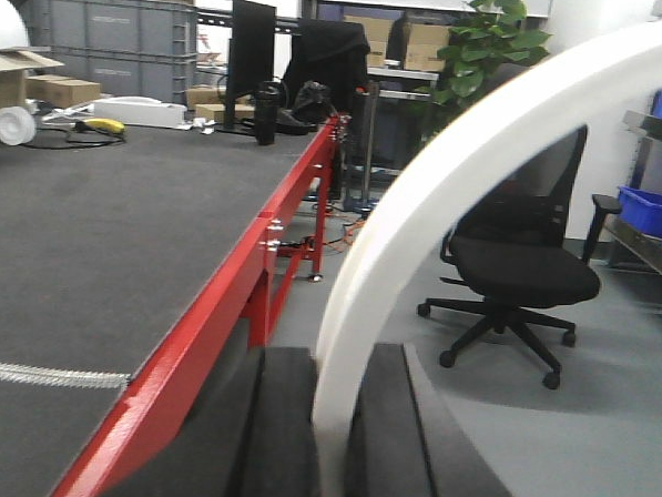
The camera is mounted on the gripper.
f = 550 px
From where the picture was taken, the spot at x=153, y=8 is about 86.7 inches away.
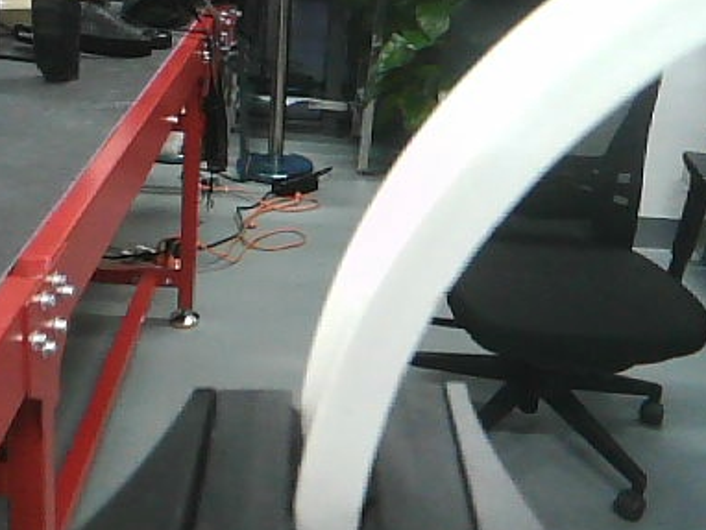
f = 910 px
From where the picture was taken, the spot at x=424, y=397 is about 4.1 inches away.
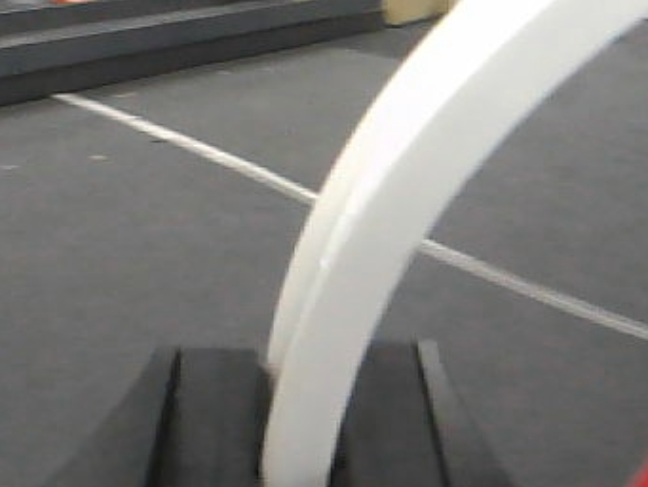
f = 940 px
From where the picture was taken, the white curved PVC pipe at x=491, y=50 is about 3.6 inches away.
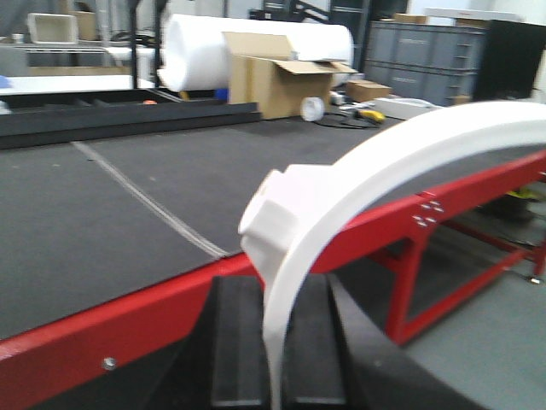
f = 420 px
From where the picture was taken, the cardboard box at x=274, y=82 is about 67.0 inches away.
